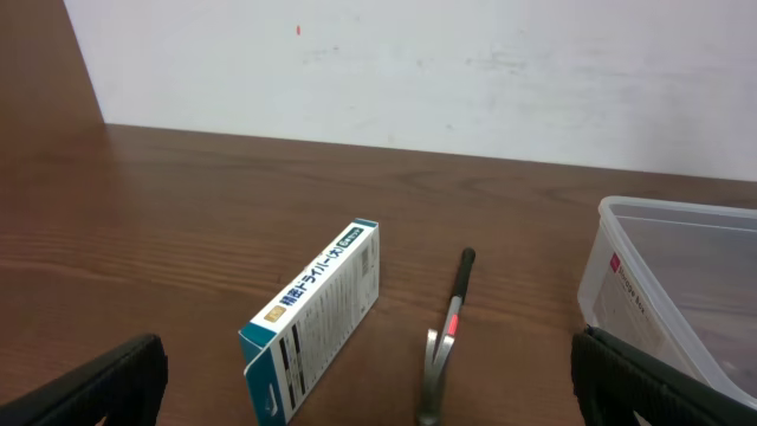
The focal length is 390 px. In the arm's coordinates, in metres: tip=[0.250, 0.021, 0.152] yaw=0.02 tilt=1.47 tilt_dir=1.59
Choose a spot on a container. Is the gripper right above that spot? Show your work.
Container: at (651, 312)
Going straight down, the gripper lands: below the picture
Gap right in the picture ≈ 0.156 m
Gap up in the picture ≈ 0.088 m
Picture right, in the arm's axes = (cos(yaw), sin(yaw)) = (cos(0.02), sin(0.02)) = (1.000, 0.020)
Picture up, in the arm's axes = (-sin(yaw), cos(yaw)) = (-0.020, 1.000)
Move = gap right × picture right + gap up × picture up = 0.156 × (1.000, 0.020) + 0.088 × (-0.020, 1.000) = (0.154, 0.091) m
New position = tip + move = (0.250, 0.021) + (0.154, 0.091) = (0.404, 0.112) m
Length of the move = √(0.154² + 0.091²) = 0.179 m
Lined up (within 0.02 m)? 0.179 ≥ 0.02, so no
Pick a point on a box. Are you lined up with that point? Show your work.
Box: at (292, 337)
Going straight down, the gripper lands: below the picture
Gap right in the picture ≈ -0.043 m
Gap up in the picture ≈ 0.087 m
Picture right, in the arm's axes = (cos(yaw), sin(yaw)) = (cos(0.02), sin(0.02)) = (1.000, 0.020)
Picture up, in the arm's axes = (-sin(yaw), cos(yaw)) = (-0.020, 1.000)
Move = gap right × picture right + gap up × picture up = -0.043 × (1.000, 0.020) + 0.087 × (-0.020, 1.000) = (-0.045, 0.086) m
New position = tip + move = (0.250, 0.021) + (-0.045, 0.086) = (0.205, 0.107) m
Length of the move = √((-0.045)² + 0.086²) = 0.097 m
Lined up (within 0.02 m)? 0.097 ≥ 0.02, so no
